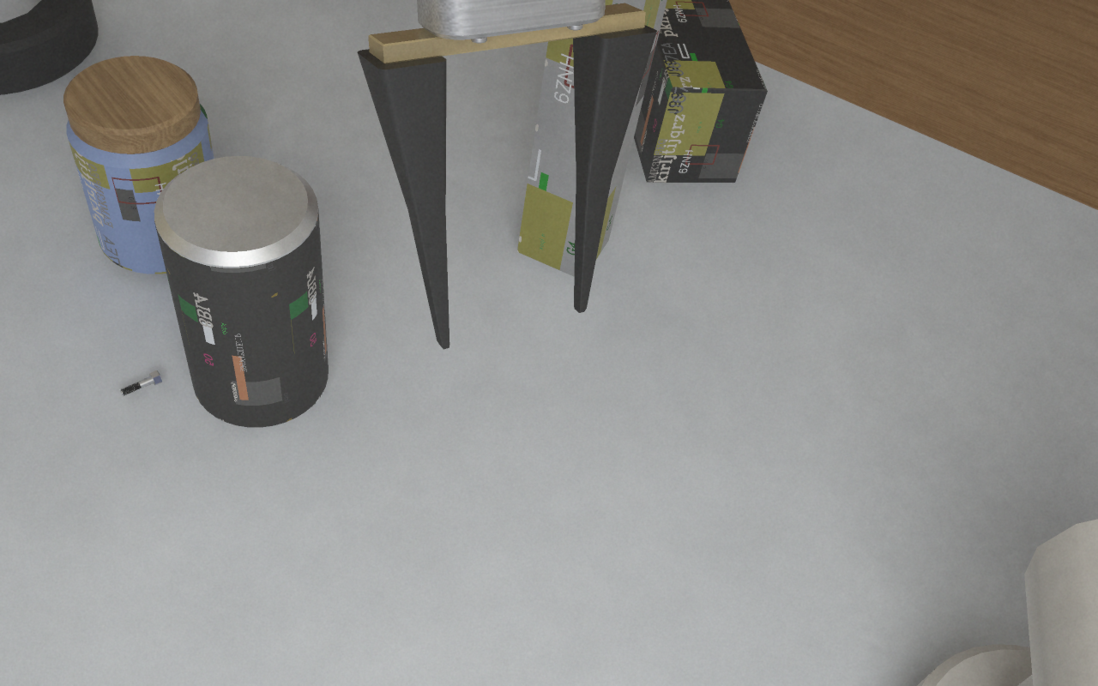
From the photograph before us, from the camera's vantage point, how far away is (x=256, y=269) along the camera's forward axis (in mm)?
411

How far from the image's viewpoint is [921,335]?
59.6cm

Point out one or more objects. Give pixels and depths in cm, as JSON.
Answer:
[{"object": "jar", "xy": [133, 148], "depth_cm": 48.2}, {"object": "bolt", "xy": [143, 383], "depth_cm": 50.1}]

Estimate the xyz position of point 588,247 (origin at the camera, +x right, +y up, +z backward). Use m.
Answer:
(0.015, 0.036, -0.383)

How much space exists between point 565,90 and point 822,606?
0.276 meters

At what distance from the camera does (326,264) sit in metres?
0.572

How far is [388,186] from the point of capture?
61.9cm

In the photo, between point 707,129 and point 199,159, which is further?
point 707,129

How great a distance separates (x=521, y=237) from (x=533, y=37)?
10.35 inches

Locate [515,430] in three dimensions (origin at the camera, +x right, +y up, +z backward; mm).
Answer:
(-17, -44, -517)

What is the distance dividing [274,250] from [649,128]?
30.4cm

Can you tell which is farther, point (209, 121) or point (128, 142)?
point (209, 121)

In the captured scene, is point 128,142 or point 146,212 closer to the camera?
point 128,142

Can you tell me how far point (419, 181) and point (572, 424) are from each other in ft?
0.725

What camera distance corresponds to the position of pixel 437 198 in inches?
13.34

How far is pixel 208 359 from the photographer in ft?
1.498

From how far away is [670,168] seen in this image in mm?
644

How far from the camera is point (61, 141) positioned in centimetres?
60.8
